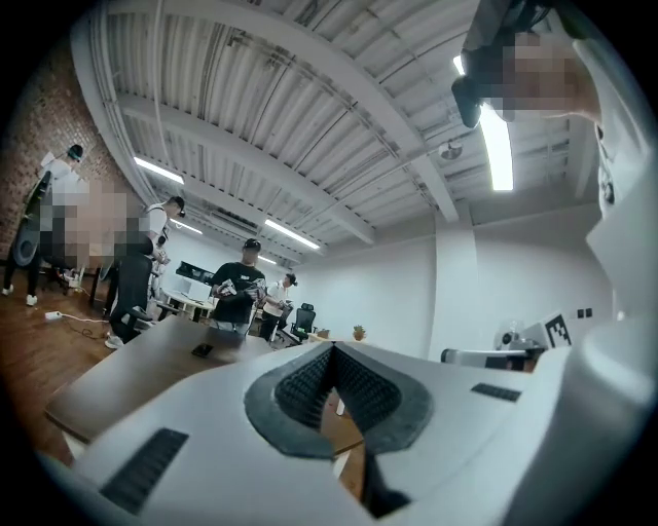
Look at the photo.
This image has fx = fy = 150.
(1) What's the z-distance of point <206, 264> from the camera in m?
Solution: It's roughly 4.56m from the lens.
(2) What's the depth to point <254, 298> in m?
Solution: It's about 1.10m away.
(3) Quick one: depth of point <429, 166> in m?
Solution: I'd say 1.25m.
(4) If I'm looking through this camera, how far away is point <364, 232> in m?
Solution: Estimated at 2.90m.
(5) How far is point <312, 293> from me, looking through this camera in m?
Solution: Depth: 4.24m.
(6) distance camera point <382, 255>
Report lengths in m.
Solution: 2.87m from the camera.
(7) What is the depth value of point <217, 276> in m?
Solution: 1.18m.
